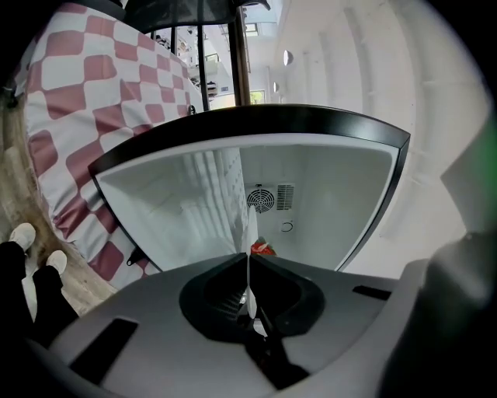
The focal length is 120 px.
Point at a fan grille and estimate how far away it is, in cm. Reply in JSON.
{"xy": [262, 201], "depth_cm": 34.6}
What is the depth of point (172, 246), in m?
0.302
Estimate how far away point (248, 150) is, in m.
0.285
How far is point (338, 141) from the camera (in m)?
0.077
